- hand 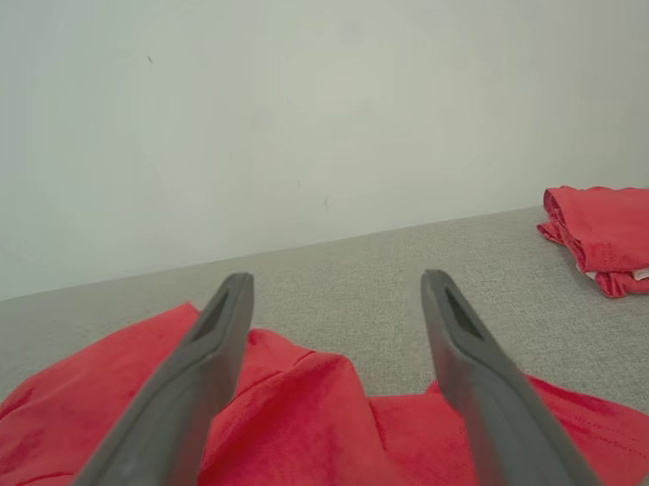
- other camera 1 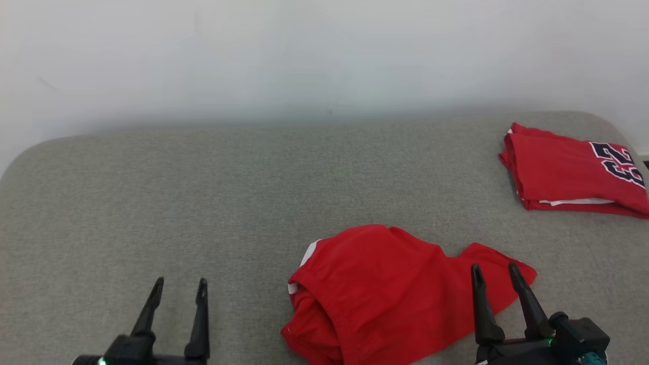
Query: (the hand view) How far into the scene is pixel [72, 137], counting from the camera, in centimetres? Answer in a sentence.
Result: It's roughly 67.5 cm from the lens.
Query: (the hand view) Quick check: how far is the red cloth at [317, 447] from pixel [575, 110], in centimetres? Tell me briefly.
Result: About 56.0 cm.
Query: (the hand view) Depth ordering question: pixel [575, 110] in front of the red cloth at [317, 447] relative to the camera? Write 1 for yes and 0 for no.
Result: 0
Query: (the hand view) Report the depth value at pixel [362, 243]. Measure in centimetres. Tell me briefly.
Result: Somewhere near 45.6 cm.
